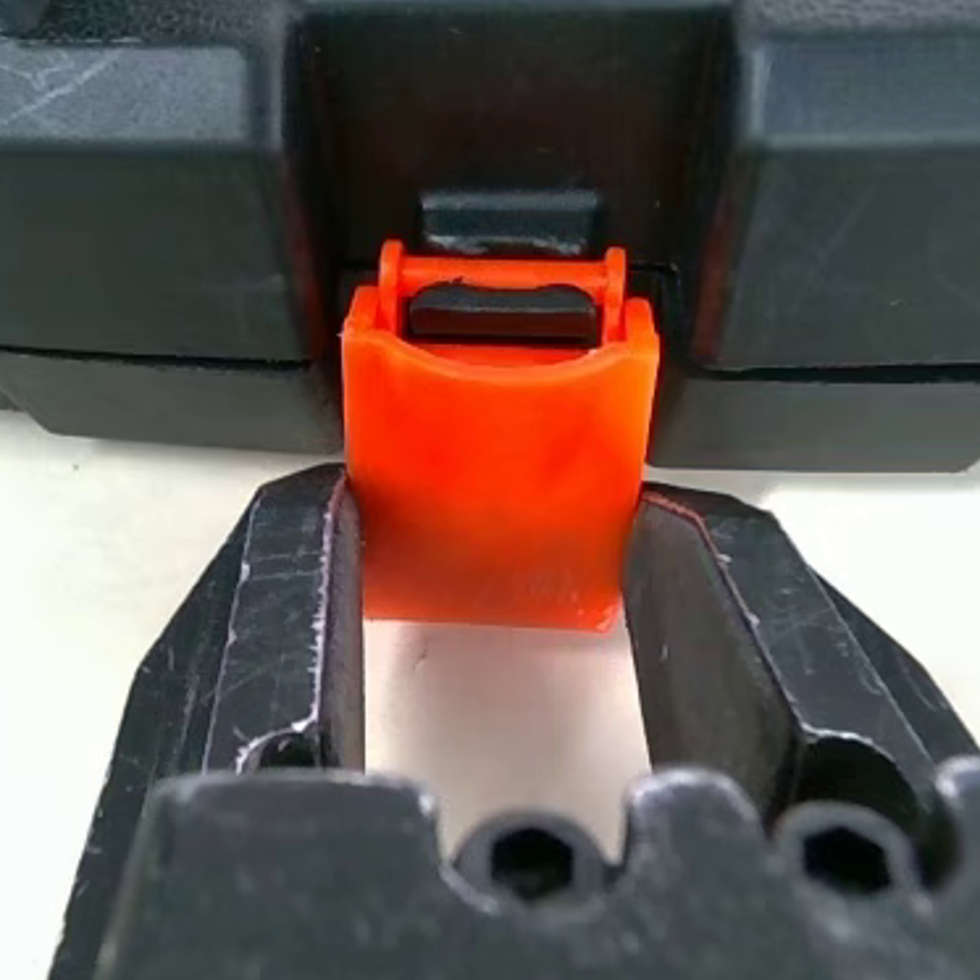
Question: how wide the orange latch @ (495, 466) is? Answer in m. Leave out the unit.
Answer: 0.027

